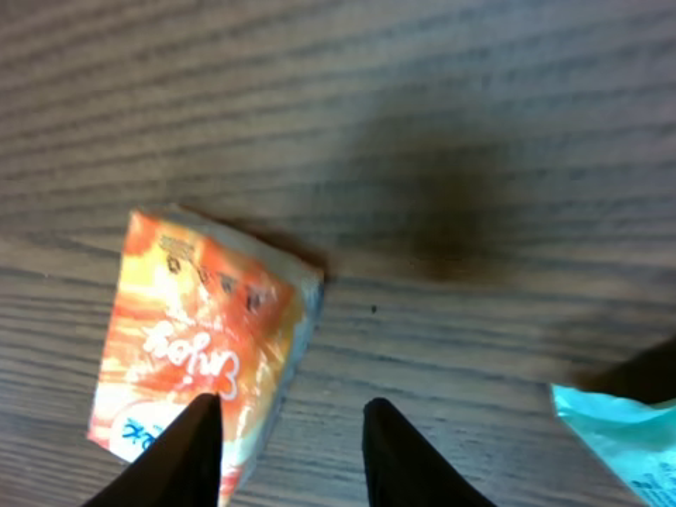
Does pixel (7, 259) lie farther from the camera than pixel (647, 457)? (yes/no)
Answer: yes
Does pixel (426, 151) lie farther from the camera than pixel (62, 428)? (yes/no)
Answer: no
Does the packet located at (203, 352) lie farther from the camera than pixel (88, 476)? (yes/no)
Answer: no
Give the depth of pixel (507, 72) relative to the camera. Measure in metres.
Answer: 0.116 m or so.
